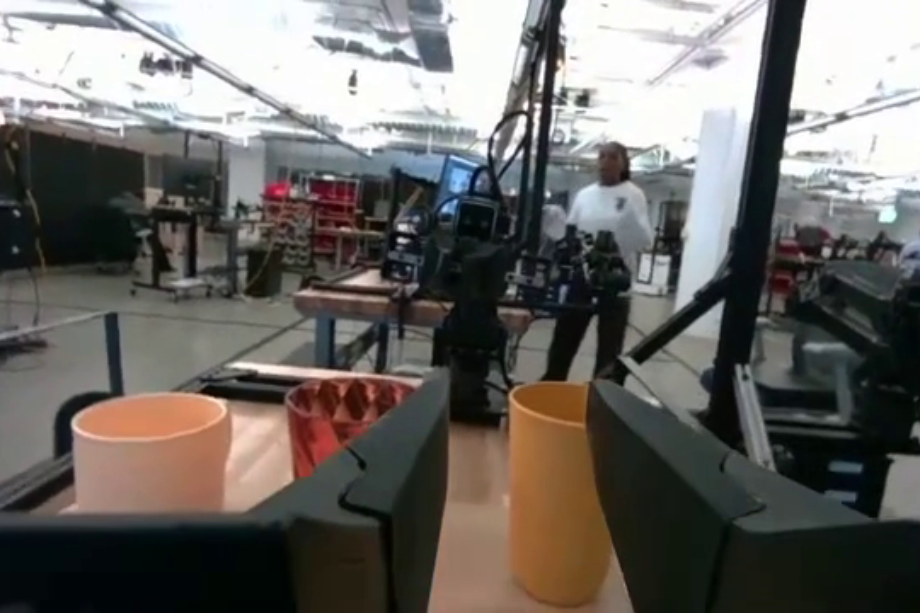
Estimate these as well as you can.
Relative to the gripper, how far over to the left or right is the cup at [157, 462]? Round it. left by 0.20 metres
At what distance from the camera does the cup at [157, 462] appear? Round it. 0.32 metres
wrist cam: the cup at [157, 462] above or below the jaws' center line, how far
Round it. down by 0.14 metres
